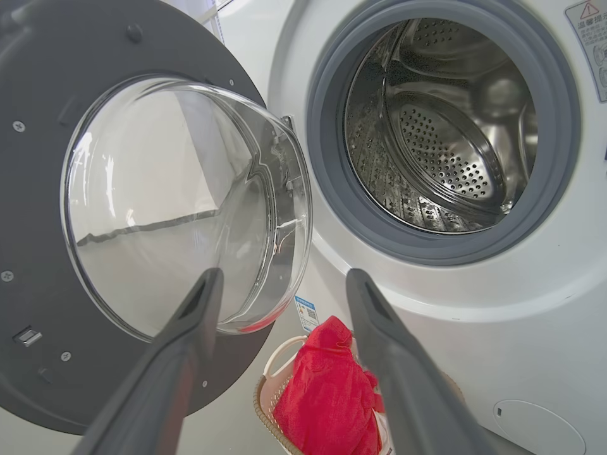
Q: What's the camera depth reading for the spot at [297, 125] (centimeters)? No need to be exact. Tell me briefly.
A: Maybe 48 cm.
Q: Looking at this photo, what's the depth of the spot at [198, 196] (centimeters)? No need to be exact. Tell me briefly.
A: I'd say 31 cm.
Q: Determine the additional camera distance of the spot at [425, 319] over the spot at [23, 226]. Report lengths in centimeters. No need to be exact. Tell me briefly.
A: Depth difference is 28 cm.
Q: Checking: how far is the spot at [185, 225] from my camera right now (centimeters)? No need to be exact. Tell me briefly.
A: The depth is 30 cm.
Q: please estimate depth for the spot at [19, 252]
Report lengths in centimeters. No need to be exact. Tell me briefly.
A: That's 19 cm.
